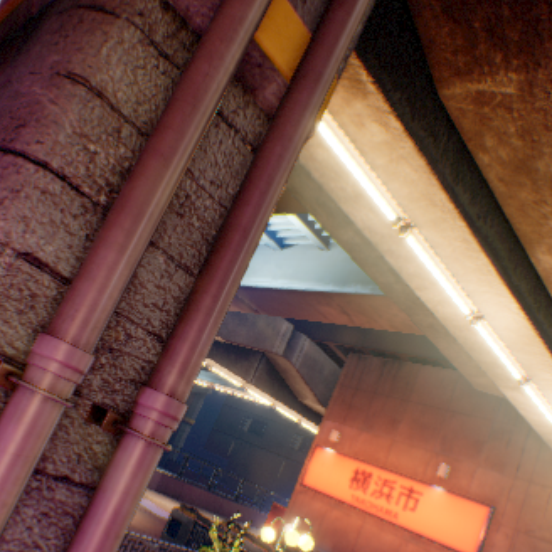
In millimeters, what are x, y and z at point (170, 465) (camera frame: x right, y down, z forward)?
(-9369, 16760, 45078)

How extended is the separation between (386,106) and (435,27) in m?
0.83

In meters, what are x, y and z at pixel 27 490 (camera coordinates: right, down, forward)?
(-1.10, 0.95, 2.18)

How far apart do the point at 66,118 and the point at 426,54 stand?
4.35m

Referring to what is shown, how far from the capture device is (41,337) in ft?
6.42

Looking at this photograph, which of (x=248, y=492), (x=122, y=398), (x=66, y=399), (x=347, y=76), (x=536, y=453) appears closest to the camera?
(x=66, y=399)

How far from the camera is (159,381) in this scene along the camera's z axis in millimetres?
2308

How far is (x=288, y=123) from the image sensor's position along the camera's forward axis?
2798 mm

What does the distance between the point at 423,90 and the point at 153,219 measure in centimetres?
436

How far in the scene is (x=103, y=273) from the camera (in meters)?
2.06

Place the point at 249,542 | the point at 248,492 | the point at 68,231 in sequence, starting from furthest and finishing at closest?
the point at 248,492 > the point at 249,542 > the point at 68,231

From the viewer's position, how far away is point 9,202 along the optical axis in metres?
2.16

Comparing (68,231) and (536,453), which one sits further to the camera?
(536,453)

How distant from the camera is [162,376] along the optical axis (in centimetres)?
232

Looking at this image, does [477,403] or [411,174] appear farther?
[477,403]

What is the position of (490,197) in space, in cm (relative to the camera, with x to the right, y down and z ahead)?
(254, -89, 701)

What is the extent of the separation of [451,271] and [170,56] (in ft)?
19.3

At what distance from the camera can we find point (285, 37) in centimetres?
307

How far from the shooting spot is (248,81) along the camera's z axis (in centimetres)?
302

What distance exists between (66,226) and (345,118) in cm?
402

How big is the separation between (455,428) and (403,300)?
9521 mm

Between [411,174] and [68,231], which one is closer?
[68,231]

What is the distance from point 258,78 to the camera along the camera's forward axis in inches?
119
